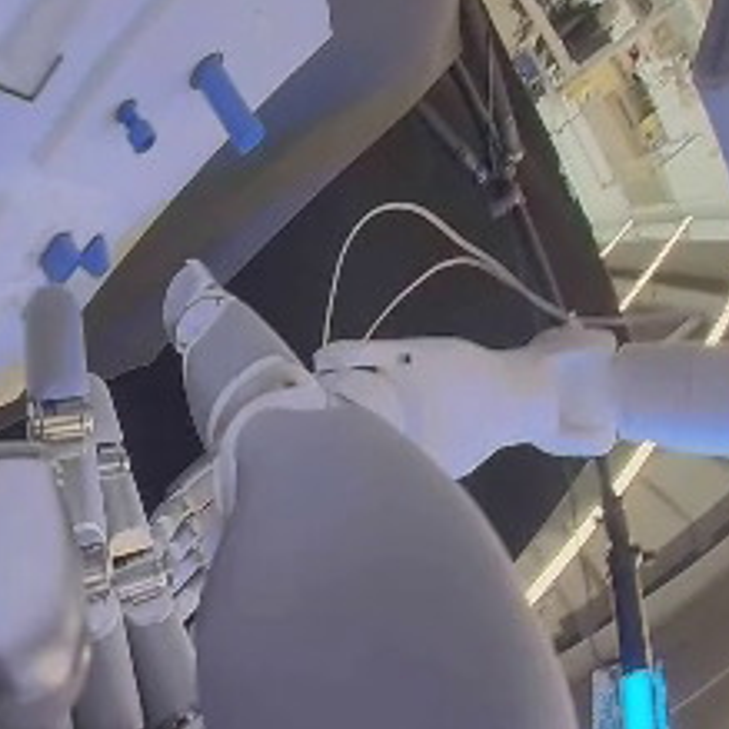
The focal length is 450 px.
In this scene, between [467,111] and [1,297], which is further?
[467,111]

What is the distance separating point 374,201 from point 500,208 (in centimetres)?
20.4

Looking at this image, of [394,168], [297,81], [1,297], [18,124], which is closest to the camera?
[18,124]

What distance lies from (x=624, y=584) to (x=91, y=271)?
70.6 cm

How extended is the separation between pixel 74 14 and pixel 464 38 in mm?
646

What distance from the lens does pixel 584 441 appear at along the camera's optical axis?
48.4 cm

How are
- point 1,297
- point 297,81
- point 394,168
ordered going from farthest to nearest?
point 394,168, point 297,81, point 1,297

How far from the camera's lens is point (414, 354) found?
379 mm

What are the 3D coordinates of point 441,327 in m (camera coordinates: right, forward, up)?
(0.127, 0.761, 0.049)

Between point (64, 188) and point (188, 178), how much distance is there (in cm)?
12.5

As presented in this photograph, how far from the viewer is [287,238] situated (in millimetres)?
712

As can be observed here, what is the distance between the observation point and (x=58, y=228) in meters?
0.21

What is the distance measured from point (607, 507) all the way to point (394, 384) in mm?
479

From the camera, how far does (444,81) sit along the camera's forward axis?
29.17 inches

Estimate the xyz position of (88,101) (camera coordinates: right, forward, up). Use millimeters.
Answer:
(-111, 161, 98)

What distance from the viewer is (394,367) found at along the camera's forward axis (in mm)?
367

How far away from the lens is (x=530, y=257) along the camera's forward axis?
726 millimetres

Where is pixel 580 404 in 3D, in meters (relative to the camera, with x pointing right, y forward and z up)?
(0.240, 0.483, -0.027)

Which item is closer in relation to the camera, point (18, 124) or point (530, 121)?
point (18, 124)

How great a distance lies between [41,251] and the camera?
213 mm

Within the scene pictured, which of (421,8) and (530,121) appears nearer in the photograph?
(421,8)

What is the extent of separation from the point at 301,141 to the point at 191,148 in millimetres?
190

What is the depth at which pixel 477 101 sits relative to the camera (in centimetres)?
74.0
